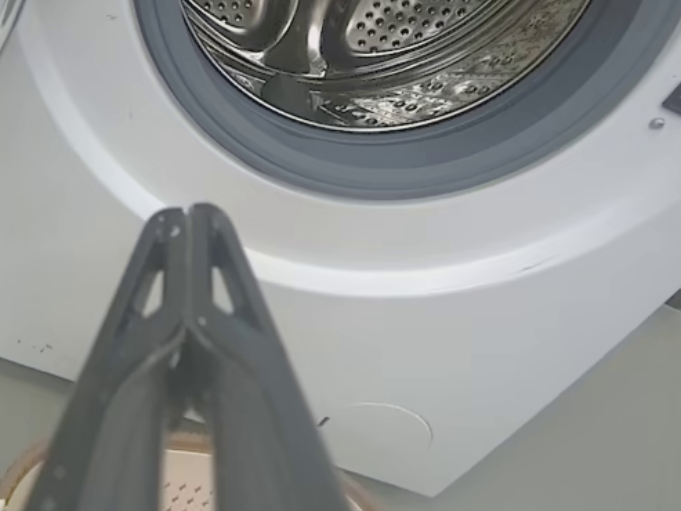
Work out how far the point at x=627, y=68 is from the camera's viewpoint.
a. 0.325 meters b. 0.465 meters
b. 0.465 meters
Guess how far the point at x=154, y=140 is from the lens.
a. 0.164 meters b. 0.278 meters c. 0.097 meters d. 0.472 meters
d. 0.472 meters
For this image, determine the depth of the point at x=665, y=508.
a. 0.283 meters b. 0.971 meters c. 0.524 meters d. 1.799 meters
b. 0.971 meters
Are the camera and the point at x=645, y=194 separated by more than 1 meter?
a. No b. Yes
a. No
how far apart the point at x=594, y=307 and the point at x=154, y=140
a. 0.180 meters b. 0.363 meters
b. 0.363 meters
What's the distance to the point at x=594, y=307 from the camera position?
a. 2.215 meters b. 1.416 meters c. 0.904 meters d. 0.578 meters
d. 0.578 meters
